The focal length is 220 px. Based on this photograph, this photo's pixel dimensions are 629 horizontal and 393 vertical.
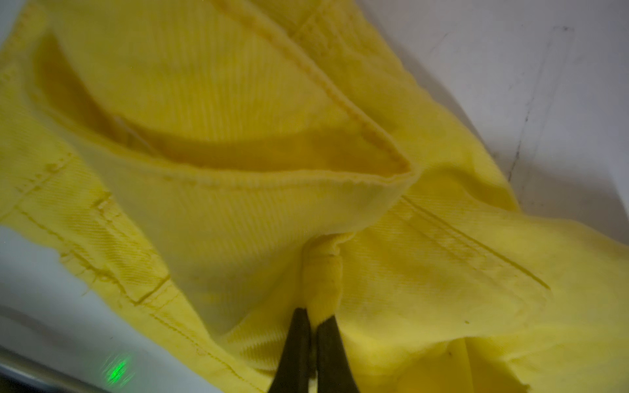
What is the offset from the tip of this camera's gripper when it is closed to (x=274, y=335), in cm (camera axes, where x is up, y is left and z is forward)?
(-0.1, 1.6, -0.9)

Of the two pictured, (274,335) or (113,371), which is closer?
(274,335)

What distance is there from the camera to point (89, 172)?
3.74 inches

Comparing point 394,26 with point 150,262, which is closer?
point 394,26

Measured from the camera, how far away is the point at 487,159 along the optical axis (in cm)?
10.6

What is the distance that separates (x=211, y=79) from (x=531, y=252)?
163 mm

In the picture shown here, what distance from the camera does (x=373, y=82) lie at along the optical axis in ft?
0.286

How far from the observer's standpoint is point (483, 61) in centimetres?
10.0

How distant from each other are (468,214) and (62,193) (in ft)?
0.606

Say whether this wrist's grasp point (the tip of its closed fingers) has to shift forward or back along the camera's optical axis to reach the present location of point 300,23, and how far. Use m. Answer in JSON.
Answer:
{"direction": "back", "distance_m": 0.018}

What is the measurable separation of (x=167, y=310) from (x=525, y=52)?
8.48 inches

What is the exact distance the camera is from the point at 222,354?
0.443ft

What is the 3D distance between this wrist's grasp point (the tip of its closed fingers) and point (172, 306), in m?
0.081

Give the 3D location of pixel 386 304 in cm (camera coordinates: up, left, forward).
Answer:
(-4.9, -3.5, 10.5)

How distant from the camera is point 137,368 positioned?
0.433 feet

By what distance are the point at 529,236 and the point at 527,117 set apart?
0.056 metres

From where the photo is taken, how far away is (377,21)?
9.1 centimetres

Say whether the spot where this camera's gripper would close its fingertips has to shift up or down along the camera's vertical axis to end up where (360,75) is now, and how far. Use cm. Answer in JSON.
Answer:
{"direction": "up", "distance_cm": 9.4}

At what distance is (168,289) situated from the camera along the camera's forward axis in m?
0.116

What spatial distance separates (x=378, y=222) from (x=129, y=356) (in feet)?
0.526

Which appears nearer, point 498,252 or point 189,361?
point 498,252

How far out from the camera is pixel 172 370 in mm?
136

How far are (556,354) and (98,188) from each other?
10.58 inches

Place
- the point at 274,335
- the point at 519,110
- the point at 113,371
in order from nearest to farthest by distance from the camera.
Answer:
the point at 274,335, the point at 519,110, the point at 113,371

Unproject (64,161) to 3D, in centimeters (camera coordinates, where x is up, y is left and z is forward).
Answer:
(1.3, 10.4, 9.2)

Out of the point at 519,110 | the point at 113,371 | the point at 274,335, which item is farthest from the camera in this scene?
the point at 113,371

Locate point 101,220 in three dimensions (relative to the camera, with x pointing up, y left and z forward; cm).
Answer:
(-1.1, 9.8, 10.2)
